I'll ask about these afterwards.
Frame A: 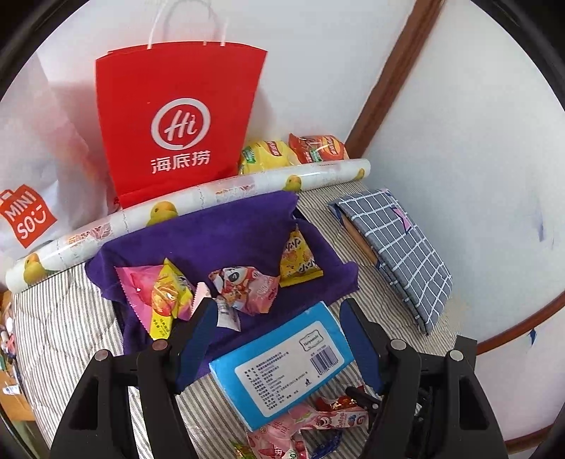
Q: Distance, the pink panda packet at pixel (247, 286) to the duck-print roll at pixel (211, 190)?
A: Estimated: 0.163 m.
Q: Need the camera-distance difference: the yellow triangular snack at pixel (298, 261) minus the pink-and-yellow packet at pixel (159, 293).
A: 0.106 m, approximately.
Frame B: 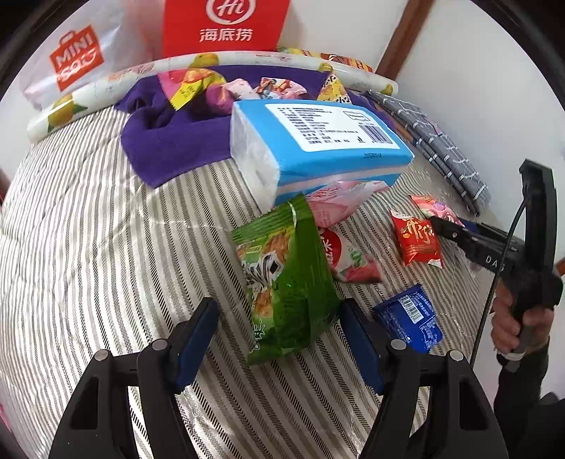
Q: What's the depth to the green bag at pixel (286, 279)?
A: About 0.095 m from the camera.
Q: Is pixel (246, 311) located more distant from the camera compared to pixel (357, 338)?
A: yes
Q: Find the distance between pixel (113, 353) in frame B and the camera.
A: 0.094 m, roughly.
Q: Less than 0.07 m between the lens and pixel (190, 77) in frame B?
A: no
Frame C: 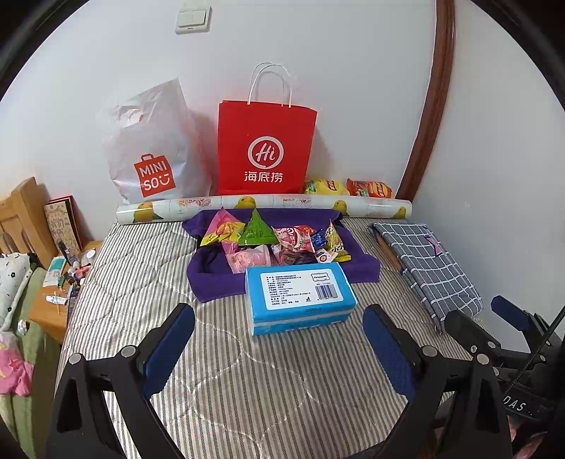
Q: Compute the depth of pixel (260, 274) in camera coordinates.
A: I'd estimate 0.322 m.
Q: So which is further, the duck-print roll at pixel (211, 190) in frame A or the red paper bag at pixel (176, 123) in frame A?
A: The duck-print roll is the more distant one.
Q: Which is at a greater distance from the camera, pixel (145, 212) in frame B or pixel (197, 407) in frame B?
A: That would be pixel (145, 212) in frame B.
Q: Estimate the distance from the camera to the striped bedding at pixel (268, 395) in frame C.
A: Its depth is about 0.236 m.
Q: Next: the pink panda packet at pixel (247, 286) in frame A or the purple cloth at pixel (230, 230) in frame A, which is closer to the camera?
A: Pretty sure it's the pink panda packet.
